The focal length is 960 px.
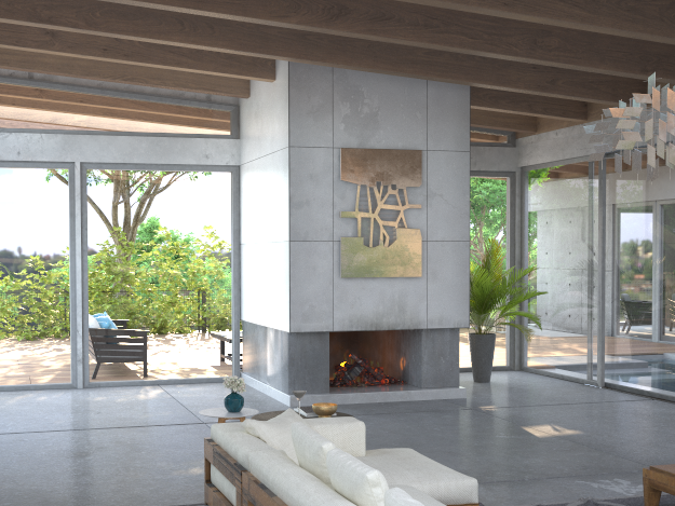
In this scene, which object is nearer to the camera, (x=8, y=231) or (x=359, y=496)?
(x=359, y=496)

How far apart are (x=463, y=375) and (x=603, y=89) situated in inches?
161

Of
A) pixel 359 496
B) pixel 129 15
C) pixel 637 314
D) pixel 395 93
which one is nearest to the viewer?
pixel 359 496

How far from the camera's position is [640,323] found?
1086 cm

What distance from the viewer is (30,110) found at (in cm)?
1103

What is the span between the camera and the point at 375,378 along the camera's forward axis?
1072cm

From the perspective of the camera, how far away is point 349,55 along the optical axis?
30.9 feet

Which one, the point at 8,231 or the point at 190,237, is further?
the point at 190,237

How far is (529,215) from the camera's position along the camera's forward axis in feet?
42.4

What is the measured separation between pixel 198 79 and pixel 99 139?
1.37 metres

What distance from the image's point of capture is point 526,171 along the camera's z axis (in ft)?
42.6

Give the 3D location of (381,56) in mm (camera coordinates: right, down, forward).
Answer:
(426, -1923, 9526)

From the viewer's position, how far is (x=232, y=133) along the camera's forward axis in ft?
38.7

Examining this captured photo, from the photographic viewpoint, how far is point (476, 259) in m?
13.0

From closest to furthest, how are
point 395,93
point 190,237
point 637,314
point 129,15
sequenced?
point 129,15 < point 395,93 < point 637,314 < point 190,237

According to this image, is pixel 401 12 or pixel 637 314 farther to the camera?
pixel 637 314

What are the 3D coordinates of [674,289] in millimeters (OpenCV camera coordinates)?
(3536, 393, 10343)

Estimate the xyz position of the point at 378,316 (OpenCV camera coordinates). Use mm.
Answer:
(430, 676, 10163)

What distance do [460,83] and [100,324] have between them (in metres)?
5.00

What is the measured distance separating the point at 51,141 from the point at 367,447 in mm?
5651

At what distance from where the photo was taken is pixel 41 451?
7482mm

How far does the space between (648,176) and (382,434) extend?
4113mm

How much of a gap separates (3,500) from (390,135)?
5.77m
